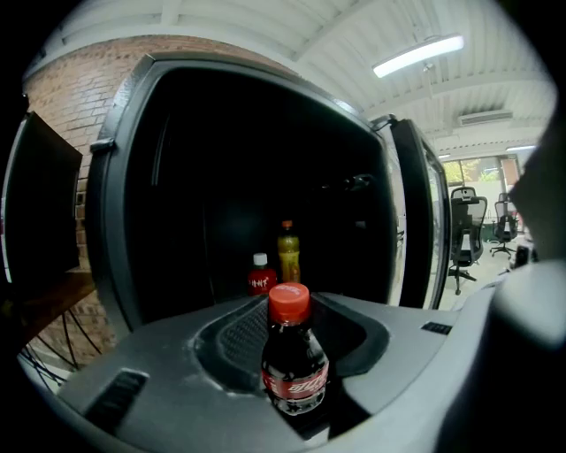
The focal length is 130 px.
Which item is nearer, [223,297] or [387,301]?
[387,301]

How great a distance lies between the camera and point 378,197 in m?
0.21

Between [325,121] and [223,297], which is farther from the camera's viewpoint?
[223,297]

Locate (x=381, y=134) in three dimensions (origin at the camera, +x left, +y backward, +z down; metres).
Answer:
(-0.185, -0.194, -0.173)

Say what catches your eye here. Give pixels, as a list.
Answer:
- open fridge (124, 177)

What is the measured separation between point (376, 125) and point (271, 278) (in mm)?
380

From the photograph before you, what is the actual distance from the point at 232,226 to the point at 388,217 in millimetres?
378

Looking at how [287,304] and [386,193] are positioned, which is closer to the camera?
[287,304]

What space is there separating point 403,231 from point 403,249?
0.03m

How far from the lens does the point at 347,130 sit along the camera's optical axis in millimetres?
167

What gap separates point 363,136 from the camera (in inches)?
7.03

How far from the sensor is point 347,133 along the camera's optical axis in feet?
0.56

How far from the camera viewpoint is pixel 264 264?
0.959ft

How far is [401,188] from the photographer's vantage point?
7.45 inches

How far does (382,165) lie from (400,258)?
0.17 m

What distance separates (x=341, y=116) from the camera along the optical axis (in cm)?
14.3

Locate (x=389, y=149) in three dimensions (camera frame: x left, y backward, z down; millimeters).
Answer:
(-199, -196, -145)

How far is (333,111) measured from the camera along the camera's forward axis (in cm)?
13.5
